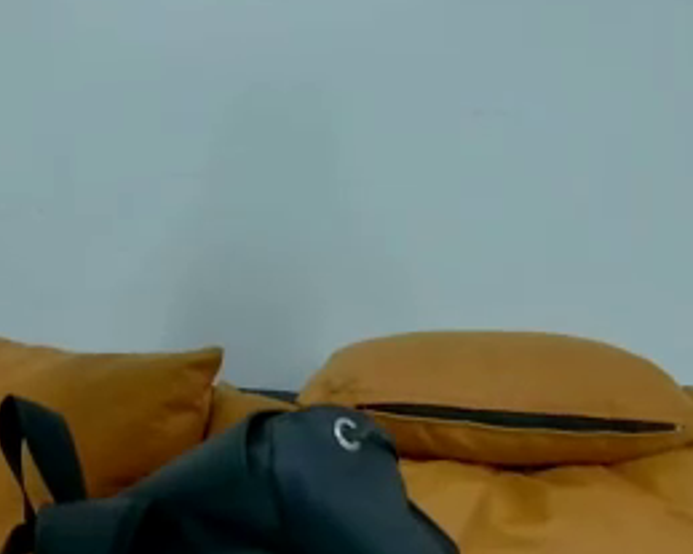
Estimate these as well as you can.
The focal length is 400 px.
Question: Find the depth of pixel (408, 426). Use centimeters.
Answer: About 30 cm.

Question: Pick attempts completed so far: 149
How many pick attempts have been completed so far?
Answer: So far, 149 pick attempts have been completed.

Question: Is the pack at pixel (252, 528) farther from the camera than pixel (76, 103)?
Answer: No.

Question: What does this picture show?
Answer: A dark bag with a strap lies in front of mustard-orange cushions, with a plain pale wall behind them.

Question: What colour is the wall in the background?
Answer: Pale blue-grey

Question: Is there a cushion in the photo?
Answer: Yes, there is.

